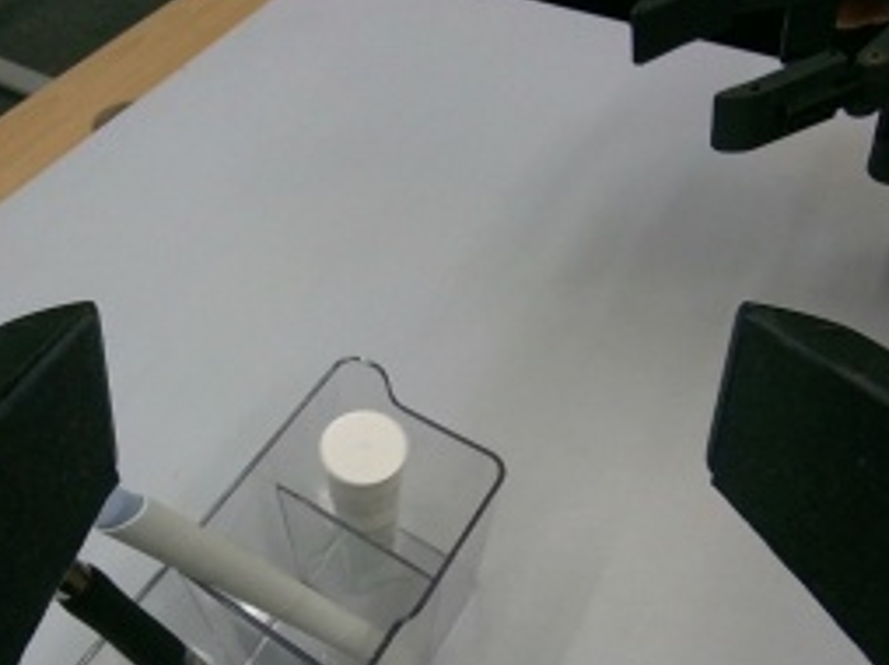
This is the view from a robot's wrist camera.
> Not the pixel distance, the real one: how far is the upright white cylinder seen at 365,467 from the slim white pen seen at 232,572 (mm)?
50 millimetres
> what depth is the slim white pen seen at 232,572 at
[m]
0.204 metres
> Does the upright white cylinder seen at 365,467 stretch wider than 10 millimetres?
Yes
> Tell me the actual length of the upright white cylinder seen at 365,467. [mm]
39 millimetres
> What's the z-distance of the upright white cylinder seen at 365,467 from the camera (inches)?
9.0 inches
